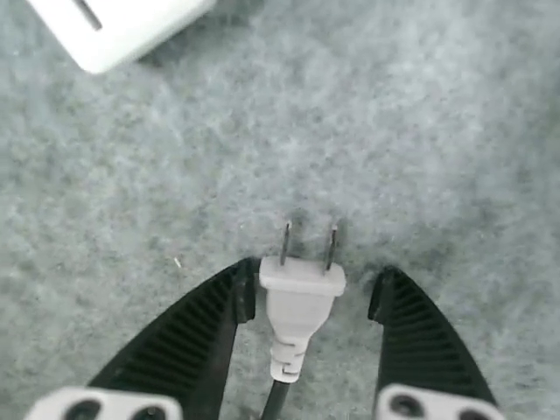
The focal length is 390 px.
Between pixel x=277, y=393 and the plug at pixel x=299, y=283, the object deeper in the scene is pixel x=277, y=393.
The depth of pixel x=235, y=180 is 108 mm.
Pixel x=209, y=177 sits 108 mm from the camera.
Measured from the camera, pixel x=319, y=187 is 108 mm away.
